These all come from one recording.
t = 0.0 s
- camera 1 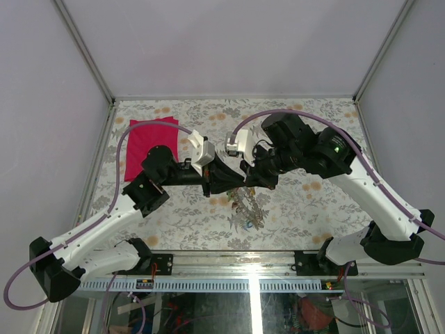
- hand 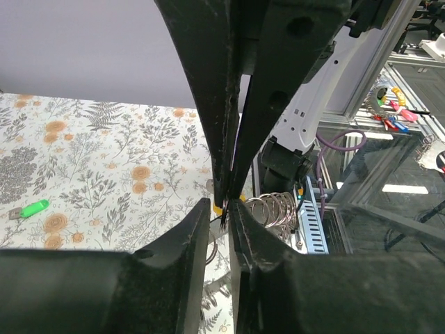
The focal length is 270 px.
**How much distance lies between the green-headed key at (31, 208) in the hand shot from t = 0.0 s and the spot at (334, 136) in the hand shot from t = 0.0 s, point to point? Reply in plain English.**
About 0.723 m apart.

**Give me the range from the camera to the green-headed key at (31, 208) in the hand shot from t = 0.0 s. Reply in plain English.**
The depth is 0.495 m.

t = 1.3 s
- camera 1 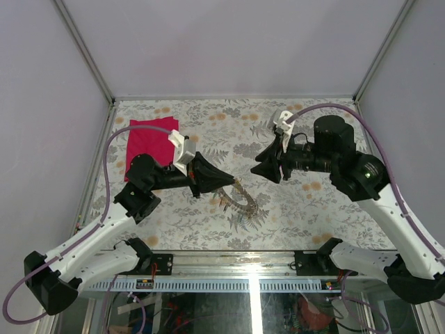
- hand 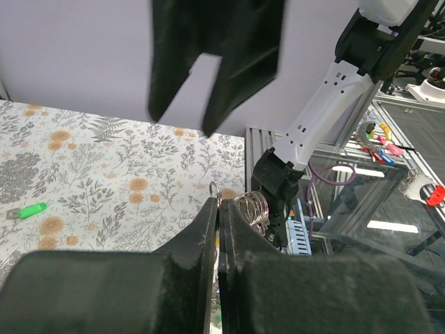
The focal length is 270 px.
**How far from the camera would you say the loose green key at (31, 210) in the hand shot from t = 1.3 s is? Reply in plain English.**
The depth is 0.508 m.

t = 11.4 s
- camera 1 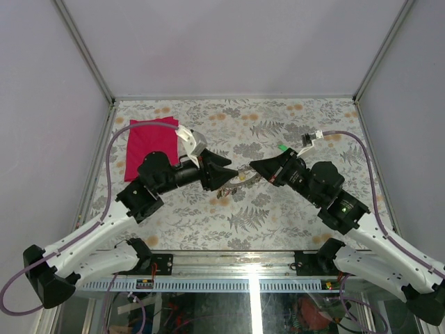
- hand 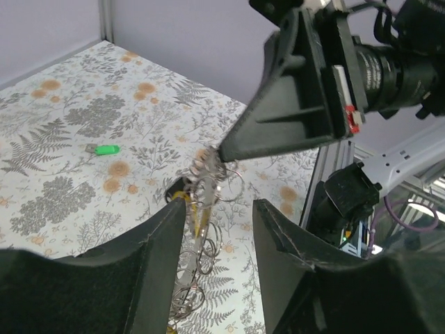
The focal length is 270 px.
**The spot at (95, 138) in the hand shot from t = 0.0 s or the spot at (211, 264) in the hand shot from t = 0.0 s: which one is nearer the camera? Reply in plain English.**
The nearer one is the spot at (211, 264) in the hand shot from t = 0.0 s.

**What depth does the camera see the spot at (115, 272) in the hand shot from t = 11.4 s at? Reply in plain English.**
Its depth is about 0.056 m.

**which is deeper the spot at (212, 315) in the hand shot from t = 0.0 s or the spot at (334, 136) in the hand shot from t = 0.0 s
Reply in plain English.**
The spot at (334, 136) in the hand shot from t = 0.0 s is the more distant one.

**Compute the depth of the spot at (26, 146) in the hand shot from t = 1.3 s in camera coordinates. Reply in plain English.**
It's 0.637 m away.

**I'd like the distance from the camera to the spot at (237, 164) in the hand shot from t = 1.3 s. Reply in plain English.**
I'd estimate 0.710 m.

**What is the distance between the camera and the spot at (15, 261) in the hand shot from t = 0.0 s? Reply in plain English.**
0.033 m or so.

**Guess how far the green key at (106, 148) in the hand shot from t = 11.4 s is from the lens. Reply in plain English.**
It's about 0.546 m away.

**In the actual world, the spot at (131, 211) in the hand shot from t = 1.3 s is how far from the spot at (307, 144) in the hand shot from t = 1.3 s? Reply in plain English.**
The distance is about 0.367 m.

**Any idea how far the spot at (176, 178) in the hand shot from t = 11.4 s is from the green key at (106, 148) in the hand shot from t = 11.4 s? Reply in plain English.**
0.156 m

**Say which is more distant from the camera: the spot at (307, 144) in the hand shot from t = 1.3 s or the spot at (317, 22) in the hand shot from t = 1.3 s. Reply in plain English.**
The spot at (317, 22) in the hand shot from t = 1.3 s is more distant.

